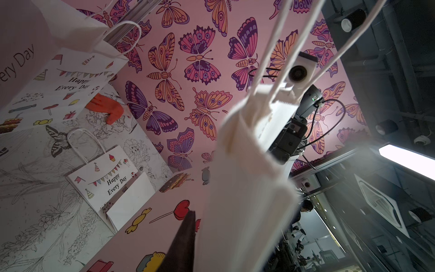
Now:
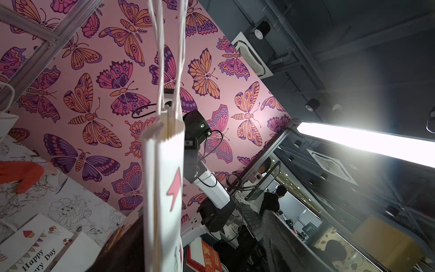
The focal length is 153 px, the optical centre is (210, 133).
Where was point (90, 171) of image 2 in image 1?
[153, 123]
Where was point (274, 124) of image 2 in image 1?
[346, 136]
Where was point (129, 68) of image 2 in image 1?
[211, 36]
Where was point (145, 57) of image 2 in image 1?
[229, 27]
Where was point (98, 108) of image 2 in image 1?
[173, 69]
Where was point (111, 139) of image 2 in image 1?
[176, 101]
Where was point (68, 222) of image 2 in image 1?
[135, 160]
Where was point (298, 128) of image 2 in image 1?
[380, 149]
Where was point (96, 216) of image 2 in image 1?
[152, 163]
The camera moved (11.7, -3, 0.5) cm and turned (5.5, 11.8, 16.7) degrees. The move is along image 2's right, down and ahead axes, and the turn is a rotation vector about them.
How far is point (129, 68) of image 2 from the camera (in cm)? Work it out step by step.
In image 1: (211, 36)
Lens distortion: small, but non-square pixels can throw off triangulation
Estimated depth ≈ 66.6 cm
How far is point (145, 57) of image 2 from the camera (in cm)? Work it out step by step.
In image 1: (229, 27)
Lens distortion: small, but non-square pixels can throw off triangulation
Estimated depth ≈ 66.9 cm
